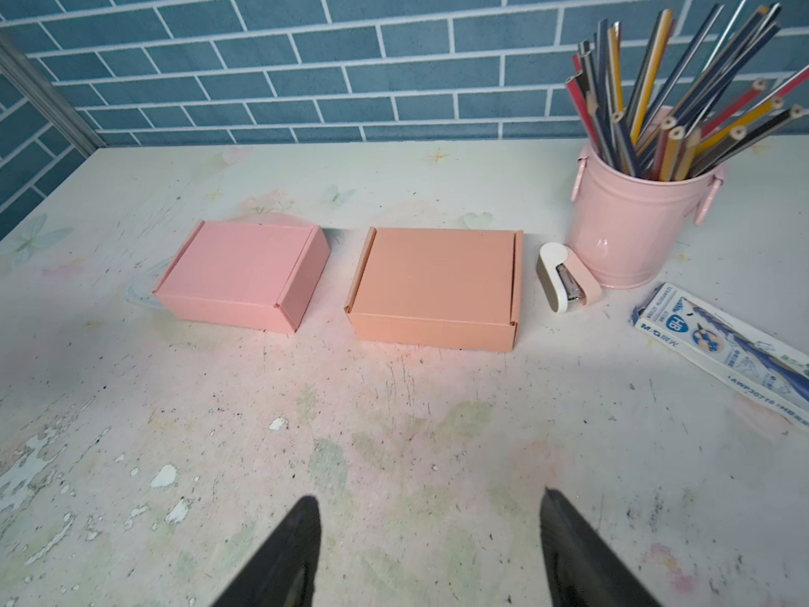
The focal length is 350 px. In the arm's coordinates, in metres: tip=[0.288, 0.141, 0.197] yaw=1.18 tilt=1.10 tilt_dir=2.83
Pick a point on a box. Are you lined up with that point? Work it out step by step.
Box: at (435, 287)
Spot straight below the gripper: (464, 556)
Error right in the image: about -0.009 m
Error up in the image: about 0.189 m
Image right, in the arm's axes = (cos(yaw), sin(yaw)) = (cos(1.18), sin(1.18)) = (0.381, 0.925)
Image up, in the arm's axes = (-sin(yaw), cos(yaw)) = (-0.925, 0.381)
Move = error right * image right + error up * image up = -0.009 * (0.381, 0.925) + 0.189 * (-0.925, 0.381) = (-0.178, 0.064) m
Target = tip + move = (0.288, 0.141) + (-0.178, 0.064) = (0.110, 0.205) m
Distance to move = sqrt((-0.178)^2 + 0.064^2) = 0.189 m
Lined up (within 0.02 m)? 0.189 >= 0.02, so no
